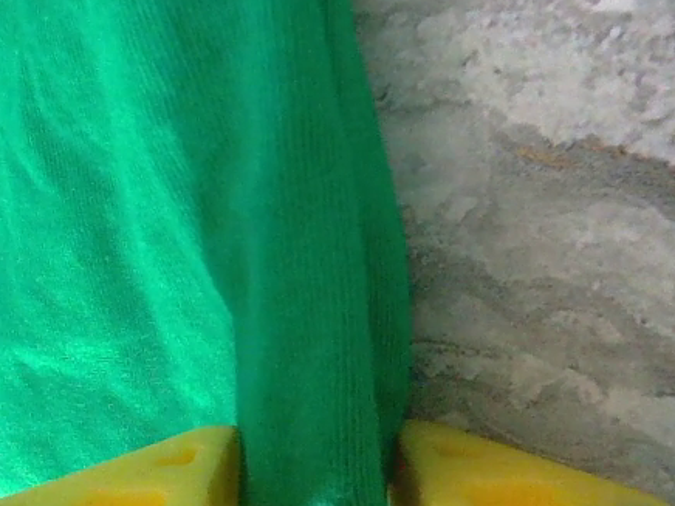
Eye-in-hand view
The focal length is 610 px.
camera depth of the surface at (318, 118) ... 7.3 centimetres
the surface at (198, 239) or the surface at (568, 22) farther away ... the surface at (198, 239)
the surface at (301, 497) camera distance ... 8.1 centimetres
which farther the surface at (203, 214) or the surface at (85, 413) ... the surface at (85, 413)
